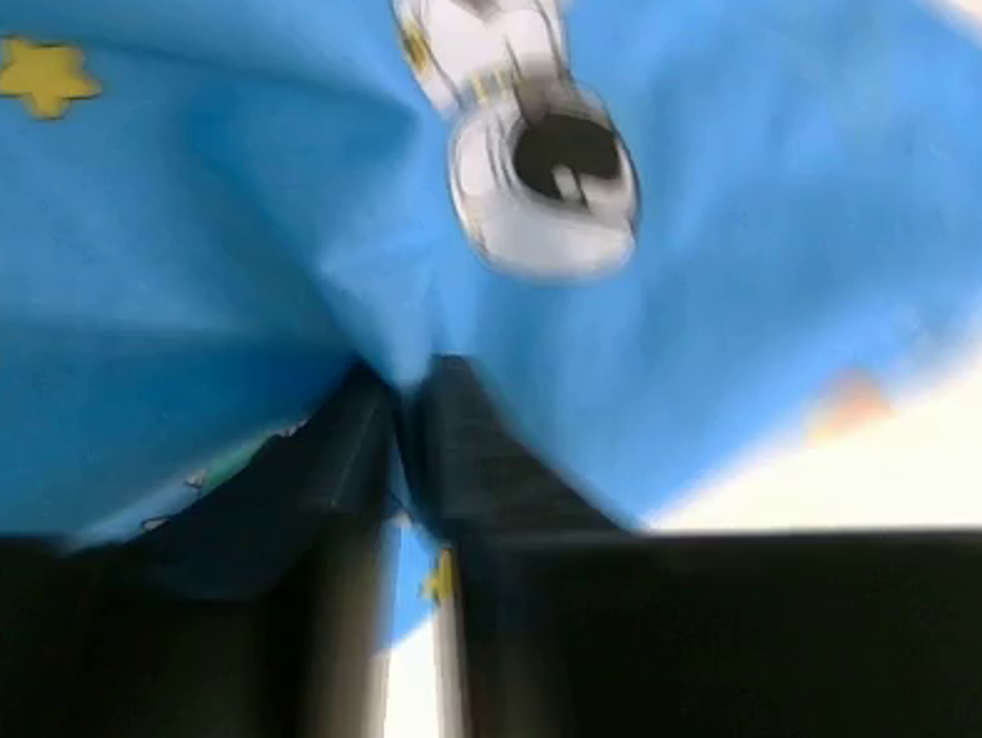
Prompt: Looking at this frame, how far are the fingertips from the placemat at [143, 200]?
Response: Close to 4.7 centimeters.

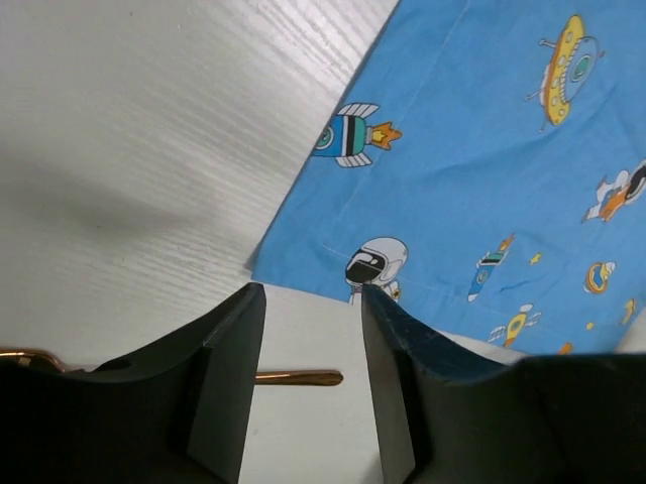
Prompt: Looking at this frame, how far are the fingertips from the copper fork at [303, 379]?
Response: Close to 10.6 centimeters.

